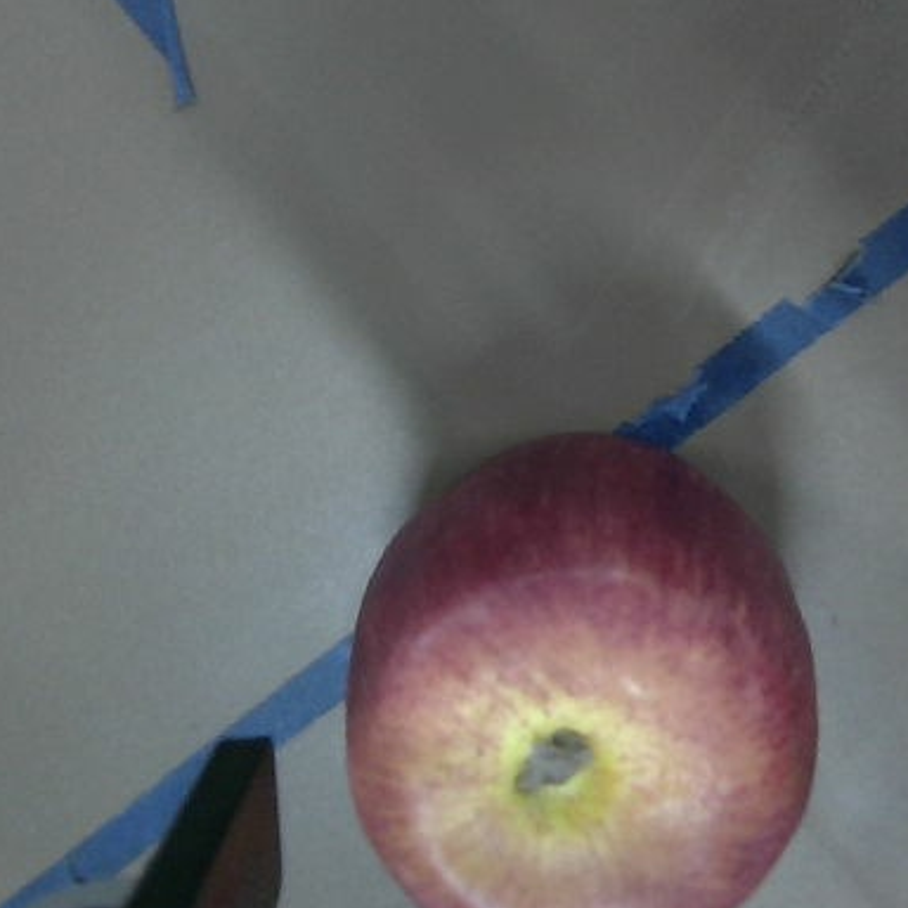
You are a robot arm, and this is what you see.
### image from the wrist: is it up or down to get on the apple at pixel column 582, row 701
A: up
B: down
A: up

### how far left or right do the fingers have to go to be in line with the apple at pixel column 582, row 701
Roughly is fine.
Left 3mm

